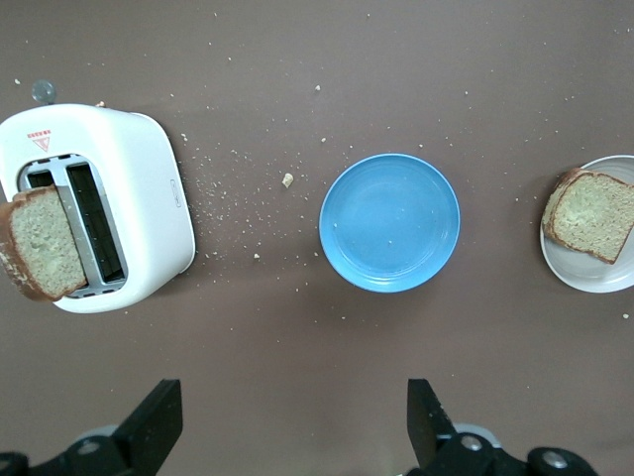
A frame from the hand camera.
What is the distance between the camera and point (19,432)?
Approx. 64.5cm
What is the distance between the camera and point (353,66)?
Approx. 51.7cm
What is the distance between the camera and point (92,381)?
Approx. 62.3cm
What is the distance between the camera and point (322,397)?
Approx. 62.6cm
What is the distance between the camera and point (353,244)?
Approx. 56.3cm
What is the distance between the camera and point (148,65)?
Approx. 51.7cm
